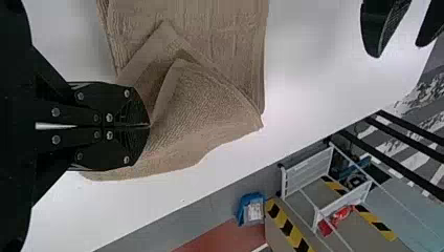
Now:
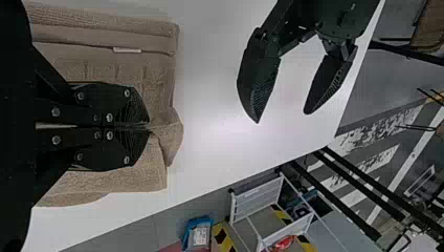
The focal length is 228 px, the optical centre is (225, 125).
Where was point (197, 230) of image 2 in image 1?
[251, 206]
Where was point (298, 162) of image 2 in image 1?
[349, 130]
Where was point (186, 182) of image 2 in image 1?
[270, 144]
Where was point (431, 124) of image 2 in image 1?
out of view
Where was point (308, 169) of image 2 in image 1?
[359, 137]
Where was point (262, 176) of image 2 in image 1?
[311, 148]
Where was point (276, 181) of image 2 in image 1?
[326, 151]
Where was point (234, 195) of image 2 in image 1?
[284, 170]
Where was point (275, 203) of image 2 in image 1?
[326, 174]
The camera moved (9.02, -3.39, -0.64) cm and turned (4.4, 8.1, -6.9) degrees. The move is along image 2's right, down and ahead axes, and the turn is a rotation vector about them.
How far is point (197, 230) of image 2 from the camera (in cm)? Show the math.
Match in image 1: (251, 206)
Lens distortion: small
Without the rotation = (251, 206) rotated by (-4.4, -8.1, 6.9) degrees = (208, 227)
Shift in x = 208 - 197 = 11 px
Pixels from centre = 208 - 225 = -17 px
Depth = (focal length · move right - pixels from centre · move ahead) / shift = (228 · 9.02 - (-17) · (-0.64)) / 11 = (2056.56 - 10.88) / 11 = 2045.68 / 11 = 186.0 cm
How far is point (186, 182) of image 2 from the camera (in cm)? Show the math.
Match in image 1: (270, 144)
Lens distortion: small
Without the rotation = (270, 144) rotated by (-4.4, -8.1, 6.9) degrees = (234, 165)
Shift in x = 234 - 186 = 48 px
Pixels from centre = 234 - 225 = 9 px
Depth = (focal length · move right - pixels from centre · move ahead) / shift = (228 · 9.02 - 9 · (-0.64)) / 48 = (2056.56 - (-5.76)) / 48 = 2062.32 / 48 = 43.0 cm
